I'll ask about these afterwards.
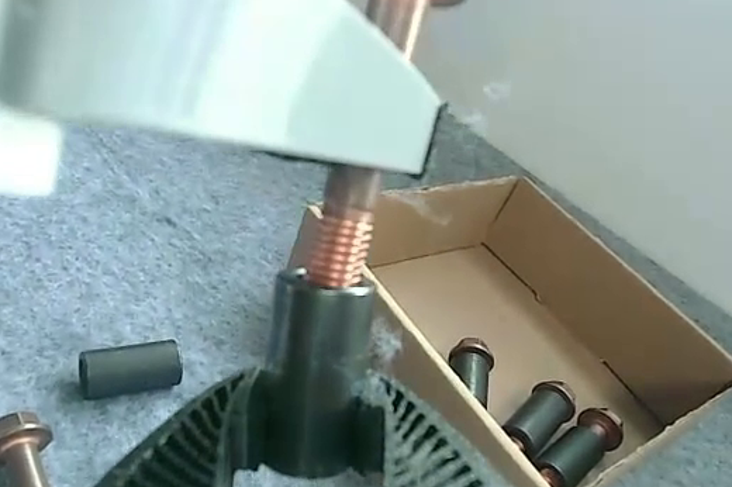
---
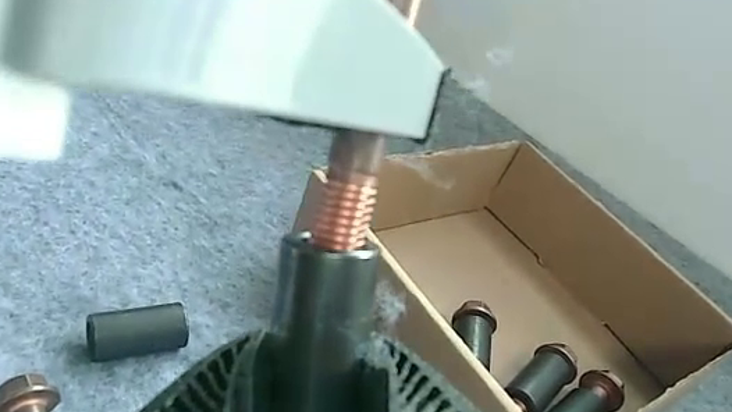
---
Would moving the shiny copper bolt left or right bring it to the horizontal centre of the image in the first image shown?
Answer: right
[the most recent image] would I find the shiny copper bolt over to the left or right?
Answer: left
